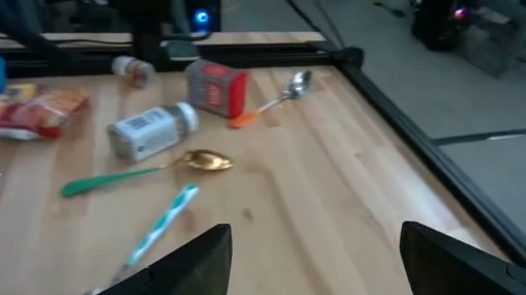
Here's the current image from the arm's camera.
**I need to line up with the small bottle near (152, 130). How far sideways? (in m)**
left: 0.188

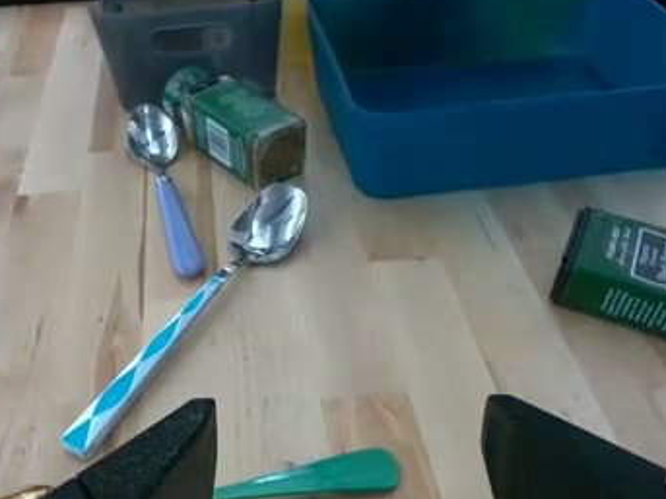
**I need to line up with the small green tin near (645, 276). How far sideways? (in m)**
right: 0.166

